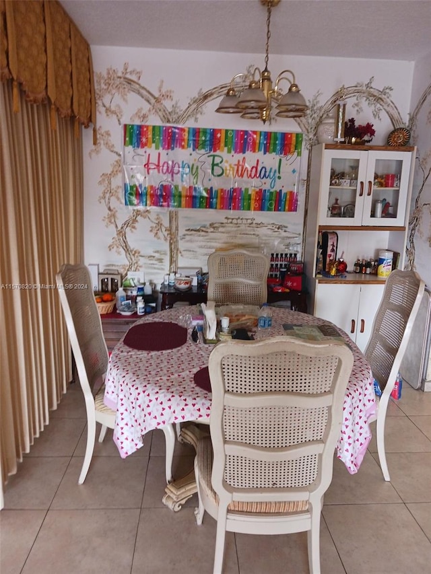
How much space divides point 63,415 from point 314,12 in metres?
2.94

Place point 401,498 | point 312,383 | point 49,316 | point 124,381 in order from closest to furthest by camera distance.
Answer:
1. point 312,383
2. point 124,381
3. point 401,498
4. point 49,316

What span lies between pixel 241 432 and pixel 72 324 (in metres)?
0.99

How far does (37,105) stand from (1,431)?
1.75 metres

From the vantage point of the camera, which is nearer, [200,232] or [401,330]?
[401,330]

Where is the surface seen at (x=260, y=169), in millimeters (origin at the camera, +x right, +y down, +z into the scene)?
(374, -963, 3525)

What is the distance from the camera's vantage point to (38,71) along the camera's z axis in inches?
85.5

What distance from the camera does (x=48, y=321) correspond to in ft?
8.80

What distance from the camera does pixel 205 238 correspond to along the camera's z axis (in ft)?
11.8

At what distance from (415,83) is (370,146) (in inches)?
28.2

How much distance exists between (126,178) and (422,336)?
2.61 m

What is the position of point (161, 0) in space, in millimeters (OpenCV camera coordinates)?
(-305, -1637, 2447)

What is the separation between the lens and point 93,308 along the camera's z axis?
233cm

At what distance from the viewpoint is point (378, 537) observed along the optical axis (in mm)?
1863

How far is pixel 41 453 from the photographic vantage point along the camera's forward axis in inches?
93.9

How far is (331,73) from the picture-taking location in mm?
3426

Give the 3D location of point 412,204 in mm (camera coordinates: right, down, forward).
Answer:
(1610, -677, 3506)

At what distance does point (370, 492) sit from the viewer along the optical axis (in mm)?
2148

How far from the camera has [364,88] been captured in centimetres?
348

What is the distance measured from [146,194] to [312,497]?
105 inches

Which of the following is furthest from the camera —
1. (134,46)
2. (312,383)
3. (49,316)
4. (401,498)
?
(134,46)

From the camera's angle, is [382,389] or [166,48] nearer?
[382,389]
